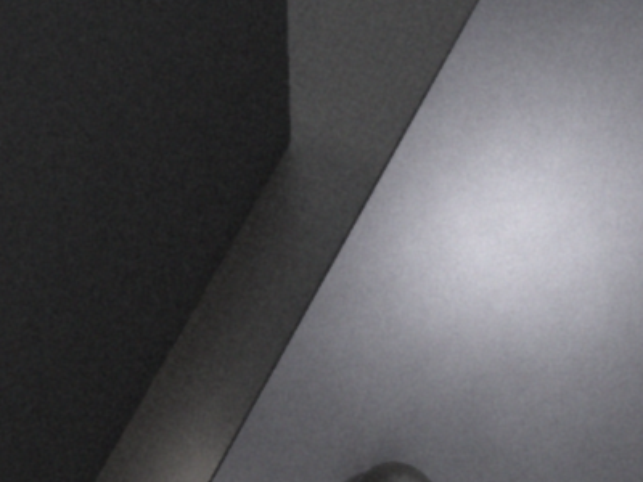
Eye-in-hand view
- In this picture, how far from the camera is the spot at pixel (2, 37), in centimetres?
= 29.5
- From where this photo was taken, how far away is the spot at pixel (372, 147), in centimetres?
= 109.7
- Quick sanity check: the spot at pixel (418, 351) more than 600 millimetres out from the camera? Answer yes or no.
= No.
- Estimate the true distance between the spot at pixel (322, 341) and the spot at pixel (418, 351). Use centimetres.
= 4.9
